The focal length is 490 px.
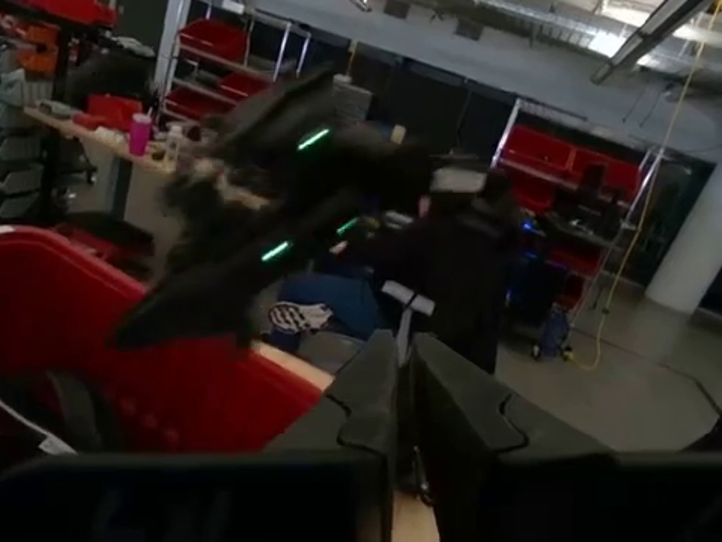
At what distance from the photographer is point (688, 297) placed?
5131 mm

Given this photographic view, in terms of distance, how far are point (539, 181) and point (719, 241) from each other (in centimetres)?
242.1

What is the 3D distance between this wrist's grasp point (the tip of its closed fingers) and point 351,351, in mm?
1953

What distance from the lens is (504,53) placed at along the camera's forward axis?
15.258 feet

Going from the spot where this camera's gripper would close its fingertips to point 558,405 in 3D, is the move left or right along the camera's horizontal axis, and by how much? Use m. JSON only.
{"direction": "right", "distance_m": 1.289}

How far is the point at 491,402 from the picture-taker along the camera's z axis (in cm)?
7.1

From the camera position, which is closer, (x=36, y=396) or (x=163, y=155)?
(x=36, y=396)

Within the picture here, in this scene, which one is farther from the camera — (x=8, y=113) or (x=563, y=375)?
(x=563, y=375)

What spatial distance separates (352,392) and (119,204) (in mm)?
3209

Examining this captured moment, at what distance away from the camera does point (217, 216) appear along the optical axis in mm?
338

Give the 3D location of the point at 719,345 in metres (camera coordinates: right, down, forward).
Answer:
(3.921, 0.815, 5.272)

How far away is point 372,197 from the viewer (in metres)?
0.386

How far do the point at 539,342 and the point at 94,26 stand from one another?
3.697m

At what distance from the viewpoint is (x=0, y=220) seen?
2.733 m

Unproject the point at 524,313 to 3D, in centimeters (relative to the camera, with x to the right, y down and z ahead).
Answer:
(136.6, 36.0, 407.5)

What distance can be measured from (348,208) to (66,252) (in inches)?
14.89

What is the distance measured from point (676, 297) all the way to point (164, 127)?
17.070 ft

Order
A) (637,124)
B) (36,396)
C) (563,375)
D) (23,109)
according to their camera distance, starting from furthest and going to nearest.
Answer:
(637,124), (563,375), (23,109), (36,396)

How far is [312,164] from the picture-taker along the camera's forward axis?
1.075 feet

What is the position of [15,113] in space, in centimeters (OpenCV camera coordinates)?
(-184.0, -83.7, 256.8)

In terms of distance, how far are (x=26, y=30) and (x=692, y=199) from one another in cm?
571.3

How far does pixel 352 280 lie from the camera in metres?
2.042

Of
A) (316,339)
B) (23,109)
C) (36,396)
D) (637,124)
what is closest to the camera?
(36,396)

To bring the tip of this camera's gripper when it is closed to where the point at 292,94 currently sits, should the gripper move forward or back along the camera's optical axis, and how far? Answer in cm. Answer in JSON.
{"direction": "forward", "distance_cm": 21.9}

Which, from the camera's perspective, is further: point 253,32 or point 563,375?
point 253,32

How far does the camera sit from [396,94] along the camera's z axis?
4852mm

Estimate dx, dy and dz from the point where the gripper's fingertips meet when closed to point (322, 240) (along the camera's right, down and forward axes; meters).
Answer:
(-0.039, -0.043, 0.260)
